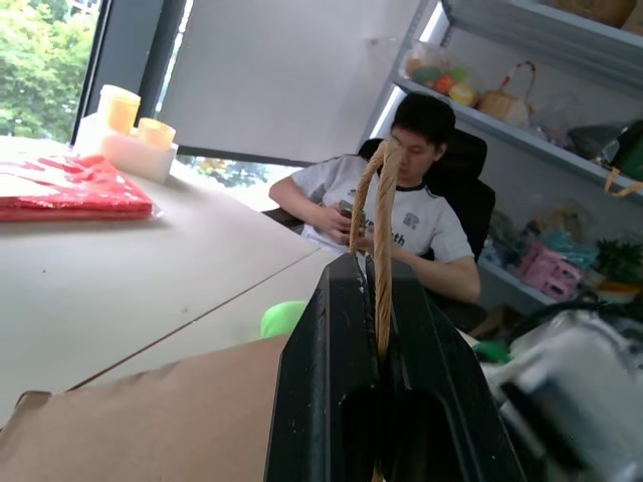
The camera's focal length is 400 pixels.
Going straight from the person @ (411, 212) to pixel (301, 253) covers 56.2 centimetres.
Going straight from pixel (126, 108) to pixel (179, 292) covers 36.5 centimetres.
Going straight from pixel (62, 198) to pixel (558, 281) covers 147.3 centimetres.
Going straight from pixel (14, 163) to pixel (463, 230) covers 115.3 centimetres.
